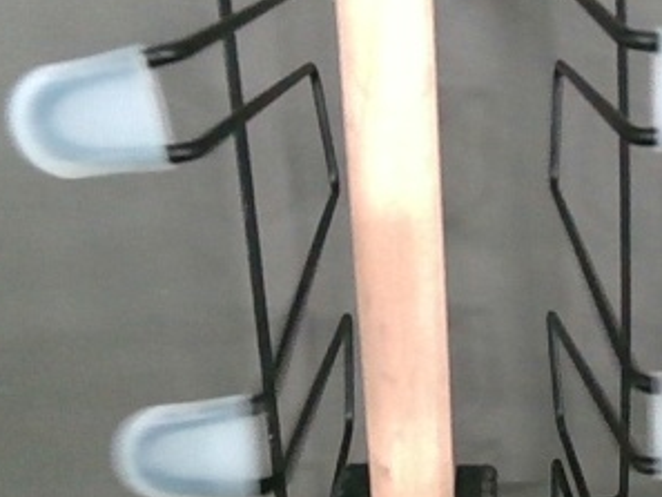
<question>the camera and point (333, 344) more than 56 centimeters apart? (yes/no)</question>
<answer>no</answer>
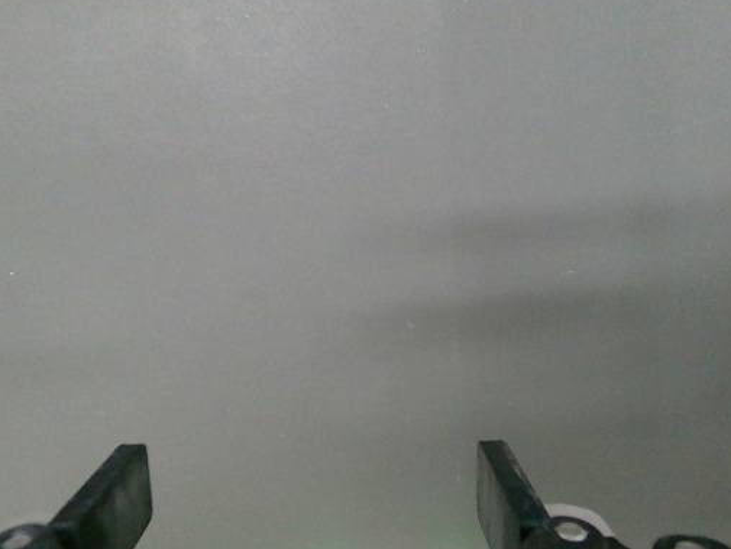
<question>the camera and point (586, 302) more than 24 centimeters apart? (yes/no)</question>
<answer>yes</answer>
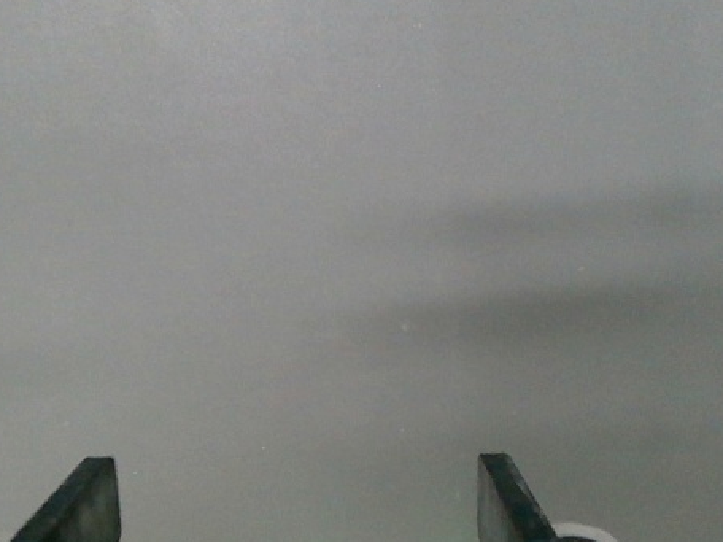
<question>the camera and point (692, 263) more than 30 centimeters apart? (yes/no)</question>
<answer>yes</answer>
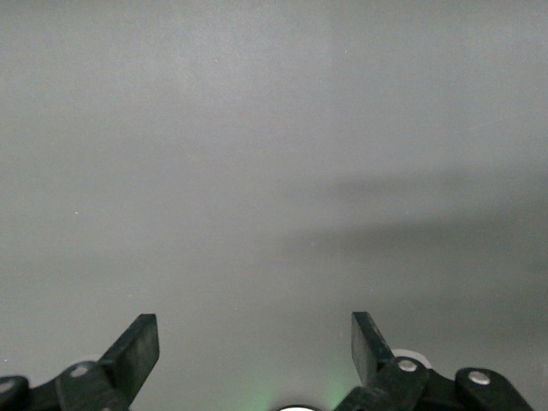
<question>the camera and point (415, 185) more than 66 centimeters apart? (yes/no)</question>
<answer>no</answer>
